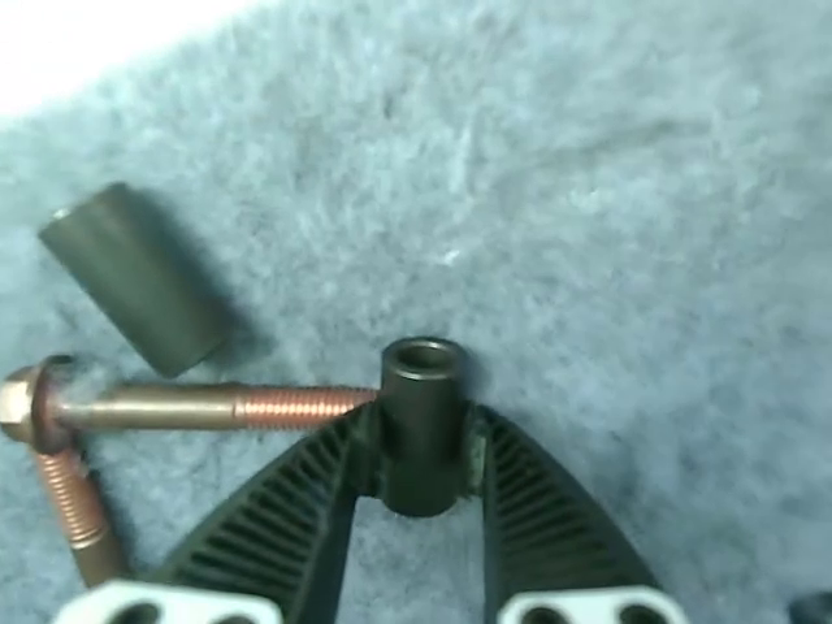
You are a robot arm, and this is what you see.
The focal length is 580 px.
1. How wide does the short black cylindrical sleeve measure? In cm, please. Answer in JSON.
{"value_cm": 1.7}
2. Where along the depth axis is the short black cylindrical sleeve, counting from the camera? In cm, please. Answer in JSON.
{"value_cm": 10.7}
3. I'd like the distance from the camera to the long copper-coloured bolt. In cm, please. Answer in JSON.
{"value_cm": 11.5}
